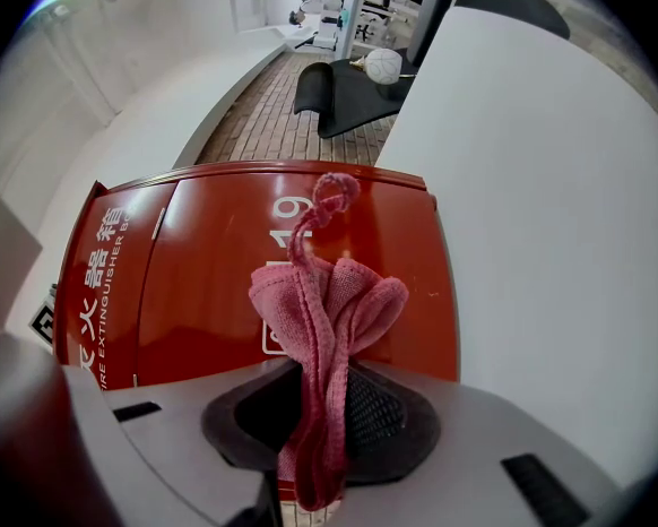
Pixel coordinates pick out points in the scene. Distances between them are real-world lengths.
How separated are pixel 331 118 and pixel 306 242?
79.2cm

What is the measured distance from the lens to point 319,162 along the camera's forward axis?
6.80 inches

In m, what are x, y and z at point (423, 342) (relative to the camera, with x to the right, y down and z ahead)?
(0.079, 0.064, 0.123)

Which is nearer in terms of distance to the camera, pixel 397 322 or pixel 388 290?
pixel 388 290

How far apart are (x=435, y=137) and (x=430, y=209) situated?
0.120 metres

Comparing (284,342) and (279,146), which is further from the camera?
(279,146)

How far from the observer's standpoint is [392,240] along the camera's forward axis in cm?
15.0

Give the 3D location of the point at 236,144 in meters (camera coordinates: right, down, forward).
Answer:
(-0.448, -0.598, 0.692)

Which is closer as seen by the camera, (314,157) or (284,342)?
(284,342)

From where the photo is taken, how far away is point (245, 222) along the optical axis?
0.454 ft

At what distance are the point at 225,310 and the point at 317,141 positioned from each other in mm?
906

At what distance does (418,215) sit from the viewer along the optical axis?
16.5 centimetres

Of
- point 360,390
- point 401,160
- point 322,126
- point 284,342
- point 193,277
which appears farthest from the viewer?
point 322,126

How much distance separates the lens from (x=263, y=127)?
755mm

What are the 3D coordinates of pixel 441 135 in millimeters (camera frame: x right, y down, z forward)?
(148, -171, 175)

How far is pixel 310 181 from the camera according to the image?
6.36 inches

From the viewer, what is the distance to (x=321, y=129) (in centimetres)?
65.1

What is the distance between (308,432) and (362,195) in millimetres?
196

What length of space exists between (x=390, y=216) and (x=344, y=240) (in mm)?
56

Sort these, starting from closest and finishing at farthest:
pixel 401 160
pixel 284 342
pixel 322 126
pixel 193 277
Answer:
pixel 284 342 < pixel 193 277 < pixel 401 160 < pixel 322 126

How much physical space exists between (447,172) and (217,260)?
0.264 metres

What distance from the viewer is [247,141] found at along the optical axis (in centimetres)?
70.5

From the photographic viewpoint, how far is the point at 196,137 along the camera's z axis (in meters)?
0.544
